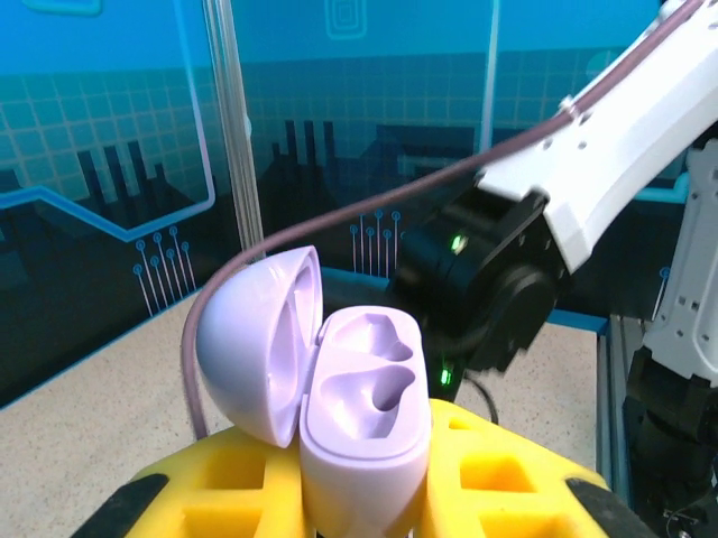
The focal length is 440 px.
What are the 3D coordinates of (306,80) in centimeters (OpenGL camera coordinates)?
(-9.5, 34.5, -79.7)

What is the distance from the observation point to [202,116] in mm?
832

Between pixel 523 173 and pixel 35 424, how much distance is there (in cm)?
64.1

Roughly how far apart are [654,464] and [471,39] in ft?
1.957

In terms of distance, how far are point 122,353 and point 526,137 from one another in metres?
0.670

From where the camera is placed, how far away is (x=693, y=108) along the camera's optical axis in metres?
0.228

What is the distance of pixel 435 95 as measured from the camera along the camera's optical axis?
70.8 centimetres

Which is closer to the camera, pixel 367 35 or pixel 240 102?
pixel 367 35

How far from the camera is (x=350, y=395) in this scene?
2.77 inches

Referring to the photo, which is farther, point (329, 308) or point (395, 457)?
point (329, 308)

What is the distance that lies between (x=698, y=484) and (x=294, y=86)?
810mm

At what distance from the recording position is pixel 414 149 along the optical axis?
76.2 centimetres

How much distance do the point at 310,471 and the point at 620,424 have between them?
56.9 cm

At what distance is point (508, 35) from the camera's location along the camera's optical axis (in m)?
0.628

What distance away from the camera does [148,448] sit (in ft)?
1.657

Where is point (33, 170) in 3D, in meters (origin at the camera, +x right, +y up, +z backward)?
(-0.445, 0.133, -0.590)

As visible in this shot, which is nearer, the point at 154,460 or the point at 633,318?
the point at 154,460

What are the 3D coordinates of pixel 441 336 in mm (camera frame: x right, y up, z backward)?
(41, -34, -216)

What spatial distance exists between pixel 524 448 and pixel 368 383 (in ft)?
0.086

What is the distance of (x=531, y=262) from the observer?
21.0 centimetres

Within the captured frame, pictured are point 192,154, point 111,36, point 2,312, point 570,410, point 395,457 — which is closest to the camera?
point 395,457

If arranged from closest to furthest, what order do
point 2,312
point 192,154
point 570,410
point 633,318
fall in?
point 570,410 → point 2,312 → point 633,318 → point 192,154

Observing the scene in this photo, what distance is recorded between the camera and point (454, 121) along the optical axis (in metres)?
0.712
